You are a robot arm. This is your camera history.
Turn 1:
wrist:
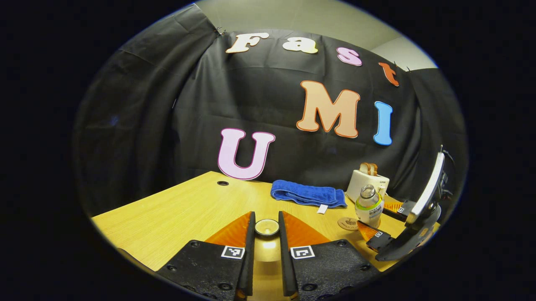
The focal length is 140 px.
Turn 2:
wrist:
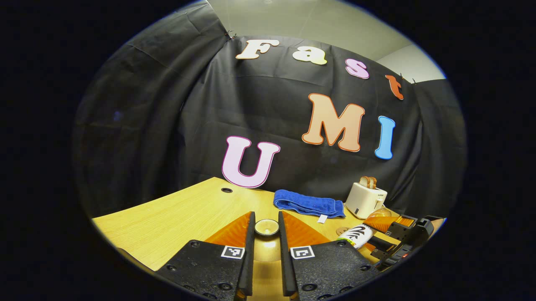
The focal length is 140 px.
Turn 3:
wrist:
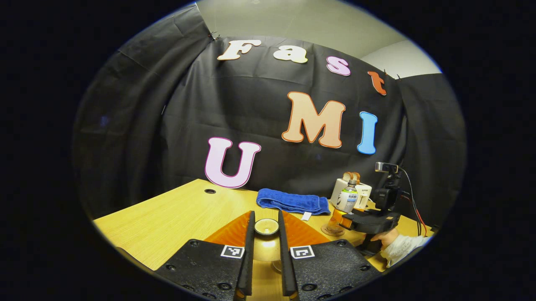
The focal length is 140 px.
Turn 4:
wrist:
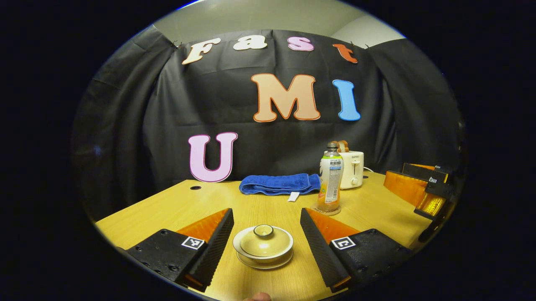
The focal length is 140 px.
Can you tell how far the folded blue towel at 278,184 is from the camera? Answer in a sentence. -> The depth at the folded blue towel at 278,184 is 53.0 cm.
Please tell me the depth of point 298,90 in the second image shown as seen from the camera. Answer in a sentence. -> The distance between the camera and point 298,90 in the second image shown comes out to 68.7 cm.
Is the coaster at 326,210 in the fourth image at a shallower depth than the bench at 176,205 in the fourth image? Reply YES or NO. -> YES.
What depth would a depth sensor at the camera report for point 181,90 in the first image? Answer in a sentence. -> Point 181,90 in the first image sits 60.8 cm from the camera.
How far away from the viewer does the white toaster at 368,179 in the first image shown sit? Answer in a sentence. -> The distance between the camera and the white toaster at 368,179 in the first image shown comes out to 42.8 cm.
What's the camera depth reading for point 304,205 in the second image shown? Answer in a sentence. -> The estimated depth of point 304,205 in the second image shown from the camera is 52.3 cm.
